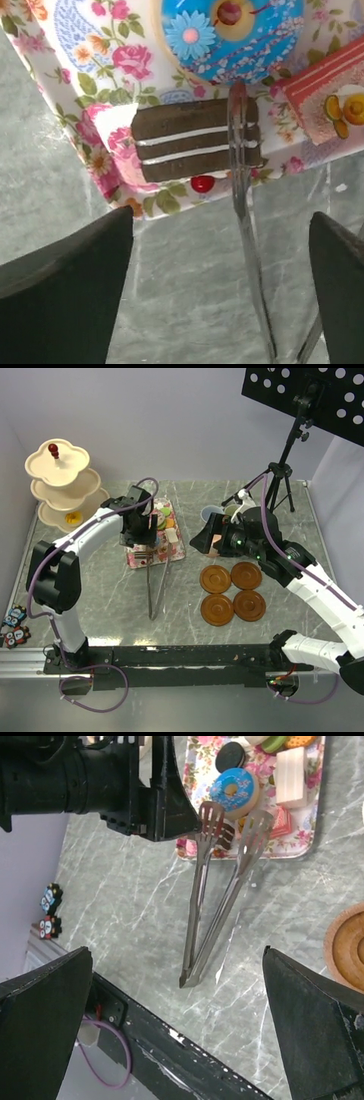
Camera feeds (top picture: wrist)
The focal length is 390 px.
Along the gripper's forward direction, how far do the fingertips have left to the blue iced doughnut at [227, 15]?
7.5cm
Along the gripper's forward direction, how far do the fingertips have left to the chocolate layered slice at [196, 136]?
5.7cm
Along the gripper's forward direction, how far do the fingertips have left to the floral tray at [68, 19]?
9.4cm
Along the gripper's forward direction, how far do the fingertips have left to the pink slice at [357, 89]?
6.5cm
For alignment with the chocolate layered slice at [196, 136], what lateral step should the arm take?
1.5cm left
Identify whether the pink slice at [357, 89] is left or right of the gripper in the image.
Right
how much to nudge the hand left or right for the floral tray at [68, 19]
7.7cm left
